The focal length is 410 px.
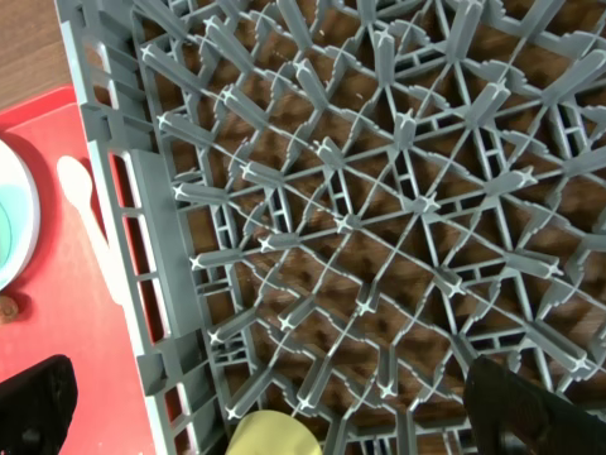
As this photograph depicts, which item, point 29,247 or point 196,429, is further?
point 29,247

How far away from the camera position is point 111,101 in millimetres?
323

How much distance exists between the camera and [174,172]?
376 millimetres

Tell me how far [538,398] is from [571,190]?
0.284m

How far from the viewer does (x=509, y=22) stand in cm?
30.6

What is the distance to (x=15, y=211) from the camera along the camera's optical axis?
408 millimetres

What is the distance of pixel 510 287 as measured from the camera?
0.317 m

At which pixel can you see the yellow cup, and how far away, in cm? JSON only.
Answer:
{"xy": [273, 435], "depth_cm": 31.0}

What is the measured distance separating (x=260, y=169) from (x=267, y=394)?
7.88 inches

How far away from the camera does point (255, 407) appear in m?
0.359

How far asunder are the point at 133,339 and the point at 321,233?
0.540 ft

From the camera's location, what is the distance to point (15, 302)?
16.56 inches

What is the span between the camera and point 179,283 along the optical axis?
1.123 ft

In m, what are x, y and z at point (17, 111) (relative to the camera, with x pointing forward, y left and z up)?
(0.408, 0.304, 0.123)

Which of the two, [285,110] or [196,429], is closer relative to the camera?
[196,429]

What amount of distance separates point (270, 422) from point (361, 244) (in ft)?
0.521

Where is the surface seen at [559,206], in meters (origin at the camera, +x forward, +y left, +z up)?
(0.311, -0.186, 0.015)

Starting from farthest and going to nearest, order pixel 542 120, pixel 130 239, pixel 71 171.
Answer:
pixel 71 171 → pixel 130 239 → pixel 542 120

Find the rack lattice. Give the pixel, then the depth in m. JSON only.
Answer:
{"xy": [376, 190], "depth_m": 0.331}
